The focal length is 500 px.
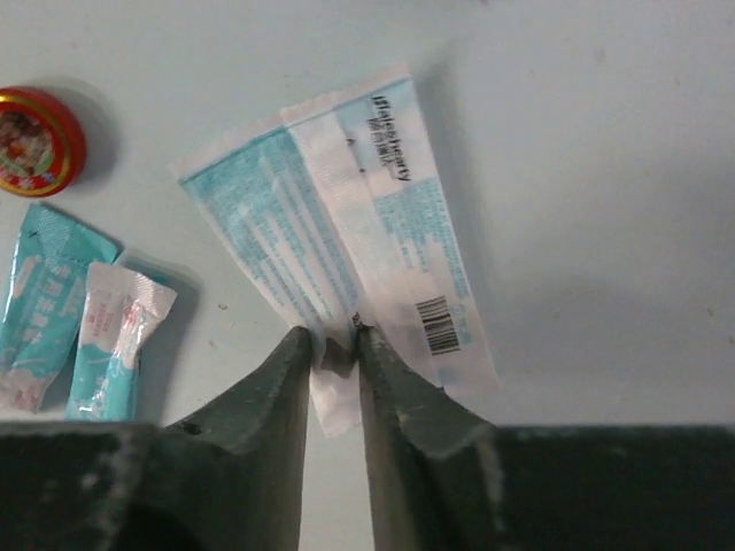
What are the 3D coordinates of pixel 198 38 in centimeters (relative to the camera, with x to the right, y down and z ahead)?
(-3.9, -5.4, 11.0)

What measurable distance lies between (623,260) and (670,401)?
0.203 ft

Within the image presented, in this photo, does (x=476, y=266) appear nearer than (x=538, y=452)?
No

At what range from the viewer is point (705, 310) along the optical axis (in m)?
0.16

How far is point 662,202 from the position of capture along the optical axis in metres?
0.14

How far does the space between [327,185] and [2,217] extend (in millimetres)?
88

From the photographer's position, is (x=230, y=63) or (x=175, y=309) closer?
(x=230, y=63)

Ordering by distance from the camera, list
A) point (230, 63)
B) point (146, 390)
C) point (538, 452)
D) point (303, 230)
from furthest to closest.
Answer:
point (146, 390)
point (303, 230)
point (230, 63)
point (538, 452)

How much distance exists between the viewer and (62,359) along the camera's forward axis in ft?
0.46

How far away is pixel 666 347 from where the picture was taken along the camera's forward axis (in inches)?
6.41

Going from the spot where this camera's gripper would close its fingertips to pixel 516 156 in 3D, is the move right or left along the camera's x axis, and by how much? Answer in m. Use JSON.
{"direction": "right", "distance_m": 0.049}

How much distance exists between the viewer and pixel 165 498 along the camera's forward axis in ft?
0.10

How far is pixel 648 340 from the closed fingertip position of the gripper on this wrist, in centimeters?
10.0

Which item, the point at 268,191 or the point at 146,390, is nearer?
the point at 268,191

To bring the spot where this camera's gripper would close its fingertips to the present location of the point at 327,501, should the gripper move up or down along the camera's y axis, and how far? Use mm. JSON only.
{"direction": "down", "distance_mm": 67}

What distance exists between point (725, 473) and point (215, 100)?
0.383 ft

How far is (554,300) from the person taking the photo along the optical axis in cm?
15.1

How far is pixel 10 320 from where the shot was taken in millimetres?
131

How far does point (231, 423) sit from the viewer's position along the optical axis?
0.07 m

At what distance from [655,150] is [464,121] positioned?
0.05 metres

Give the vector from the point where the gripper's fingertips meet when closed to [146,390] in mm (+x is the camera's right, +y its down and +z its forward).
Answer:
(-61, 20, 6)

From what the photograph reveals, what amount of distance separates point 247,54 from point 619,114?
0.09 meters

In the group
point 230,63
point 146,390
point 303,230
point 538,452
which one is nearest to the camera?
point 538,452

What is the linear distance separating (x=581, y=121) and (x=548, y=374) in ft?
0.26

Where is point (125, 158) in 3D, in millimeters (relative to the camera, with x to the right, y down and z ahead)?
(-62, -30, 121)

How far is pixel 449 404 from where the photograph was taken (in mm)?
89

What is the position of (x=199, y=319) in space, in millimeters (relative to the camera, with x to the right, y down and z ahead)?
(-50, 13, 144)
